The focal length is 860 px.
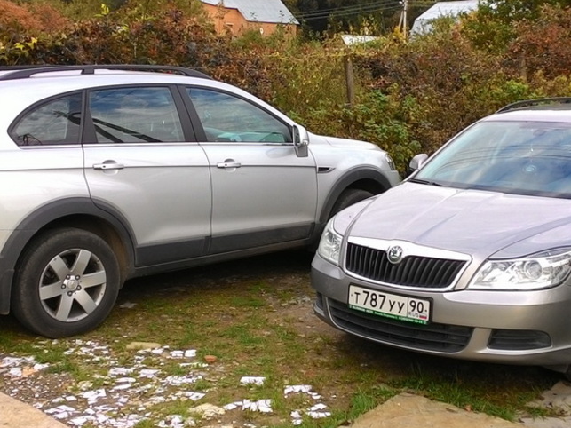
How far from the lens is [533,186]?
5.38 metres

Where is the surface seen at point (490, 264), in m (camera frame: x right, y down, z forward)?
(1.08, 0.26, 4.49)

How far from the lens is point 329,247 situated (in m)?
5.32

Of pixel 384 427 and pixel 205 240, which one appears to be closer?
pixel 384 427

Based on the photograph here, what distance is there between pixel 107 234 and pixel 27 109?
3.21 feet

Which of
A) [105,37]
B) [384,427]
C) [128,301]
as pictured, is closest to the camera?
[384,427]

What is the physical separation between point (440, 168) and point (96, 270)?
247 cm

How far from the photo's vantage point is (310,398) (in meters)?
4.71

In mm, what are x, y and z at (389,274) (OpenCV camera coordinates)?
(582, 339, 4790)

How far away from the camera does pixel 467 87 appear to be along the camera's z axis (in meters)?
11.2

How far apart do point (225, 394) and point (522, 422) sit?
1580 mm

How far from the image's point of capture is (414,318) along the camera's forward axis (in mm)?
4596

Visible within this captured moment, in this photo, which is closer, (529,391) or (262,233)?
(529,391)

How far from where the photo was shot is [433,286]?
4.58 metres

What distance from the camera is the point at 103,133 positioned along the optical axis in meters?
5.82

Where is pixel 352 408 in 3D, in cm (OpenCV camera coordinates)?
(35, 102, 452)

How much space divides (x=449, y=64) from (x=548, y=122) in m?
5.83

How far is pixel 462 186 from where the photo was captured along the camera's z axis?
567cm

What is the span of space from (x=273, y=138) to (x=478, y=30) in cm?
2653

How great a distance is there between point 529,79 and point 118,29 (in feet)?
22.7

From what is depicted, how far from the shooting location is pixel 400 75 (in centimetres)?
1176

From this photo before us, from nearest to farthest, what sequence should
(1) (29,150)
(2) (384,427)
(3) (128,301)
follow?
(2) (384,427) → (1) (29,150) → (3) (128,301)

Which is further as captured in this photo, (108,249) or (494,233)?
(108,249)
